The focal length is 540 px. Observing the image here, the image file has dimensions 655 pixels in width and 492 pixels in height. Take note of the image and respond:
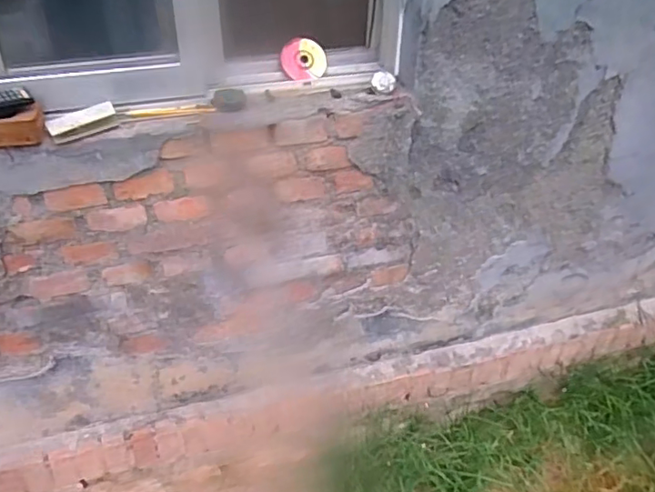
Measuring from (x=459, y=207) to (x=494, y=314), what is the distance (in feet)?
1.238

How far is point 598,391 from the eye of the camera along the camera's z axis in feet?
5.069

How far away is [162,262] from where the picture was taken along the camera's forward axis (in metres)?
1.118

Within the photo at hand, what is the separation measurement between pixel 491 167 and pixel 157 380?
913 millimetres

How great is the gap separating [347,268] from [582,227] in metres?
0.639

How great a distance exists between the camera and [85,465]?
1258 millimetres

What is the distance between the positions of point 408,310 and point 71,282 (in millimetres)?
804

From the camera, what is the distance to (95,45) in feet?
7.458

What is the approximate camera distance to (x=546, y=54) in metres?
1.158

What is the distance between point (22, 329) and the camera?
107.4 cm

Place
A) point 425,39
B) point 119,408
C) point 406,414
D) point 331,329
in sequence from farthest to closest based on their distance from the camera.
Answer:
point 406,414, point 331,329, point 119,408, point 425,39

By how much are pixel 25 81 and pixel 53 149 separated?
13.5 centimetres

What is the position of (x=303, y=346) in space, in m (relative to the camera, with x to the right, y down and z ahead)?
(-0.062, 0.251, 1.359)

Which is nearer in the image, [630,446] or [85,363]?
[85,363]

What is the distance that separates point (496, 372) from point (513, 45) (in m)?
0.884

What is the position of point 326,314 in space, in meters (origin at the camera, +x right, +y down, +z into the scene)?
(-0.005, 0.169, 1.342)

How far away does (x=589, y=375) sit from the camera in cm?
164.4

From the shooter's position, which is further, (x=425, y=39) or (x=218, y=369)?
(x=218, y=369)

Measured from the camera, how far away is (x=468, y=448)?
1.422 metres

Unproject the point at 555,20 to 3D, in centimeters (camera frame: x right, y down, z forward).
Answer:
(45.4, -45.1, 112.5)

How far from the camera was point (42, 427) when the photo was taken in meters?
1.191

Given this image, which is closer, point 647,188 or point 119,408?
point 119,408

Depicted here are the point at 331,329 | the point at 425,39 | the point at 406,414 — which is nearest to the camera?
the point at 425,39
